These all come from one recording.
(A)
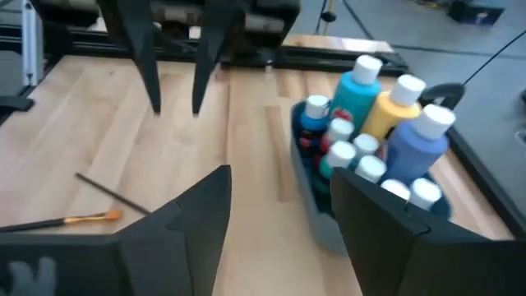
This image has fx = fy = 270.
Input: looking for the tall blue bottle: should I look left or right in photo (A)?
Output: right
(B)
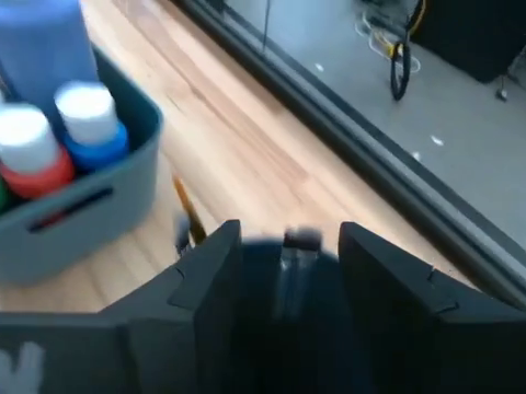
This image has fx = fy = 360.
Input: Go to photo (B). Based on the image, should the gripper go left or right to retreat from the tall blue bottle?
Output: right
